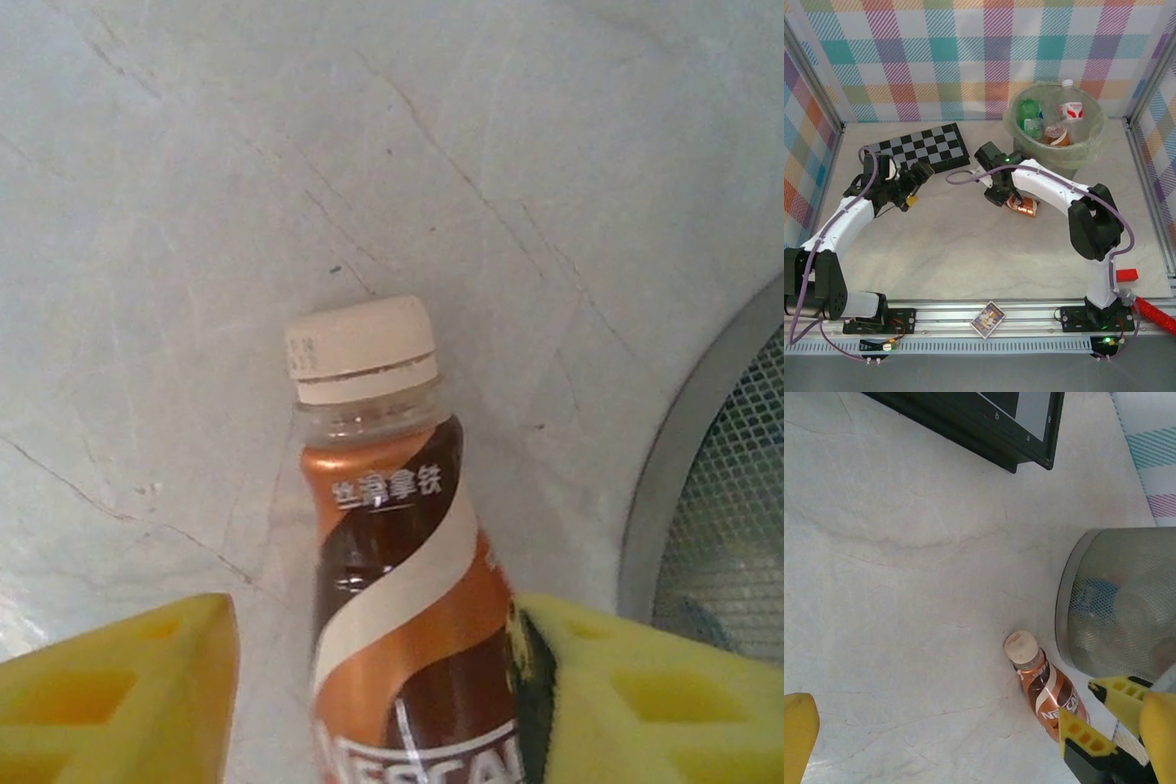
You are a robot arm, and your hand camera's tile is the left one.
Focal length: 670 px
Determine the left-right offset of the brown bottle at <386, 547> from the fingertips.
Roughly 4 millimetres to the right for the brown bottle at <386, 547>.
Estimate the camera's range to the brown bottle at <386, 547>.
Approximately 135 millimetres.
